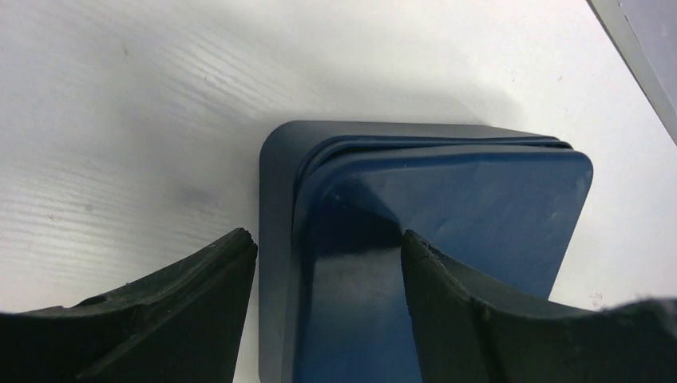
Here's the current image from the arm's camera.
Input: Say how far the surface at x=224, y=320 is from the surface at x=374, y=304. Measure in mm. Answer in a sentence.
Output: The 3D distance between the surface at x=224, y=320 and the surface at x=374, y=304 comes to 68 mm.
Input: Please tell me the depth of the surface at x=112, y=36 as seen from the camera. Measure in mm. Answer in a sentence.
Output: The camera sees the surface at x=112, y=36 at a depth of 139 mm.
Input: In three-dimensional space, how far apart are the surface at x=631, y=53 and the surface at x=250, y=217? Measure in mm. Answer in a sentence.
Output: The distance separating the surface at x=631, y=53 and the surface at x=250, y=217 is roughly 368 mm.
Input: Is it the surface at x=631, y=53 or the surface at x=134, y=146 that's farther from the camera? Answer in a sentence.
Output: For the surface at x=631, y=53 versus the surface at x=134, y=146, the deeper object is the surface at x=631, y=53.
Input: I want to know how far the surface at x=224, y=320 is from the camera. Measure in mm. Answer in a sentence.
Output: The surface at x=224, y=320 sits 110 mm from the camera.
